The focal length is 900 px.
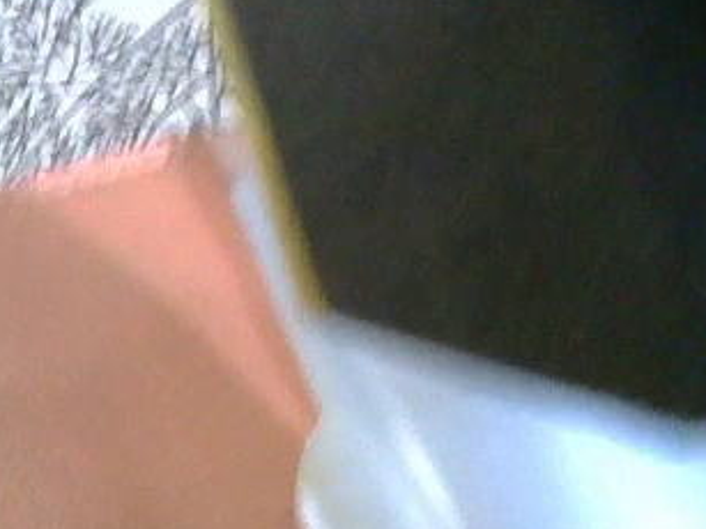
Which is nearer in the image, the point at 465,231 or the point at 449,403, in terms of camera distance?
the point at 465,231

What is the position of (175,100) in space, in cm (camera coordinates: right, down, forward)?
(-2.7, -2.5, 13.4)

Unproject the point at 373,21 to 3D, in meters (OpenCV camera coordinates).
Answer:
(0.001, -0.014, 0.054)

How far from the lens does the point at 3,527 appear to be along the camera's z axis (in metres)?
0.117

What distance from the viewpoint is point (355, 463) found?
118 mm

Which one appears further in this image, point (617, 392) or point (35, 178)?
point (35, 178)

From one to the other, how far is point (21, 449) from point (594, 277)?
9.9 centimetres

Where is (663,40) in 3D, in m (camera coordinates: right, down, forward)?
(0.013, -0.010, 0.039)

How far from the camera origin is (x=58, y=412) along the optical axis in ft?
0.399

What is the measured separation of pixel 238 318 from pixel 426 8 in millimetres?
82

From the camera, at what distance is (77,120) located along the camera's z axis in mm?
135

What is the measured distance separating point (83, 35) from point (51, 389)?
0.055 metres

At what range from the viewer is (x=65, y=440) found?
0.120 meters

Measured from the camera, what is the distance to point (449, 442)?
117 mm

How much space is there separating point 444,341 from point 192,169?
8.3 cm

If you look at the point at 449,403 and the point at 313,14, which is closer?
the point at 313,14

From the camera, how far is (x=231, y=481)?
0.120 meters

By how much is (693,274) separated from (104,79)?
0.114m

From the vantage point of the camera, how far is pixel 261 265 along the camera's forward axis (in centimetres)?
12.7

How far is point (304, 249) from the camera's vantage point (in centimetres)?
6.7
